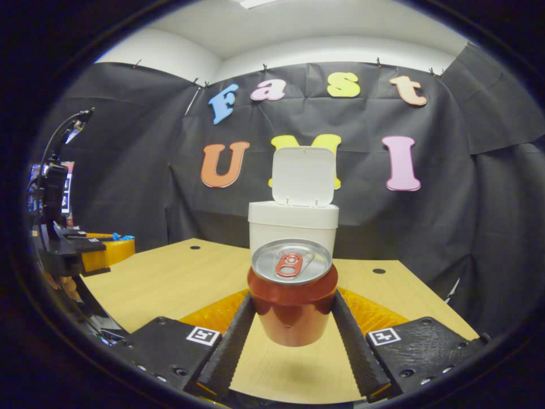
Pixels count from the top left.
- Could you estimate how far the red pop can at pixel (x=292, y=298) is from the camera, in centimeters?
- 9.6 cm.
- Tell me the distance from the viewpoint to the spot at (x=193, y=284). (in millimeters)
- 498 mm.
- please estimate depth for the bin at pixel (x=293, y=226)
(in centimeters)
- 37.1 cm.
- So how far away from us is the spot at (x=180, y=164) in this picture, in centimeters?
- 106.6 cm.
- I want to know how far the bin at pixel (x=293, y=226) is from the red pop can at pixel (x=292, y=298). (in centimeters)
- 27.7 cm.
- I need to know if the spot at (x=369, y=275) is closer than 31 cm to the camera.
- No.
